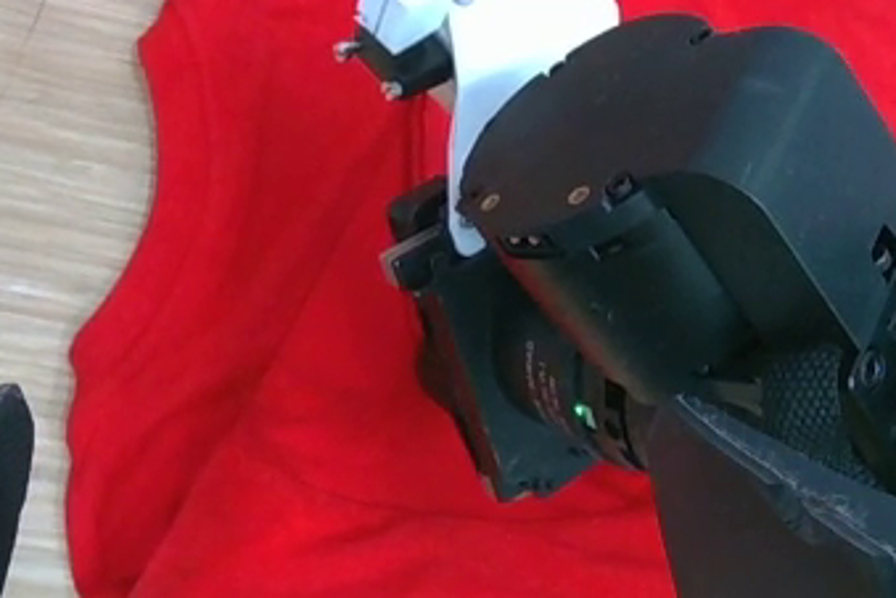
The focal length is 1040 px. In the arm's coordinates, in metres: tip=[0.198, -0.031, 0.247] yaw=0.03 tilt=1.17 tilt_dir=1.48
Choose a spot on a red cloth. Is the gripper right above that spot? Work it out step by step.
Red cloth: pixel (273, 490)
Spot straight below the gripper: (178, 513)
Gap right in the image ≈ 0.033 m
Gap up in the image ≈ 0.009 m
Image right, in the arm's axes = (cos(yaw), sin(yaw)) = (cos(0.03), sin(0.03)) = (1.000, 0.030)
Image up, in the arm's axes = (-sin(yaw), cos(yaw)) = (-0.030, 1.000)
Move = gap right × image right + gap up × image up = 0.033 × (1.000, 0.030) + 0.009 × (-0.030, 1.000) = (0.033, 0.010) m
New position = tip + move = (0.198, -0.031) + (0.033, 0.010) = (0.231, -0.021) m
Length of the move = √(0.033² + 0.010²) = 0.034 m
Lined up (within 0.02 m)? 0.034 ≥ 0.02, so no
